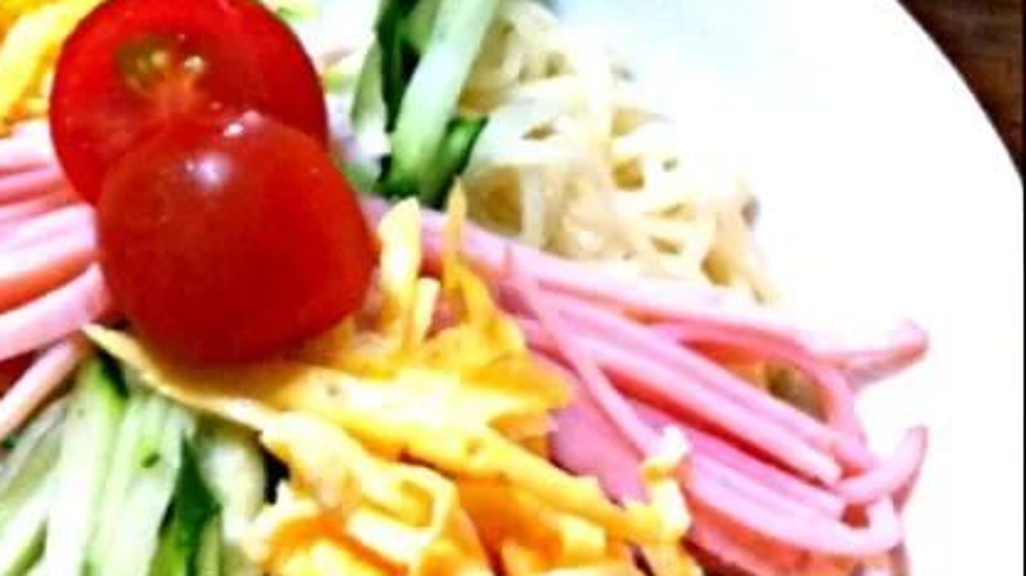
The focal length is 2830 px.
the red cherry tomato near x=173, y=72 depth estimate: 33cm
